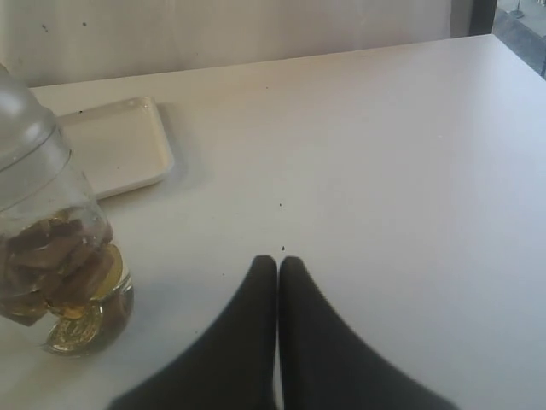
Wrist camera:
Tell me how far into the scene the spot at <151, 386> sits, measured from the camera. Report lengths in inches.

2.3 inches

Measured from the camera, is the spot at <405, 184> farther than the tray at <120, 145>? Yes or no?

no

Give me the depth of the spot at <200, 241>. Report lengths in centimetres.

36.1 centimetres

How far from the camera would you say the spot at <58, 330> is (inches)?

10.0 inches

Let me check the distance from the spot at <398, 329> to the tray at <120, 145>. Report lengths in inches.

15.0 inches

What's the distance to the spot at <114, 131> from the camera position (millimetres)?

538 millimetres

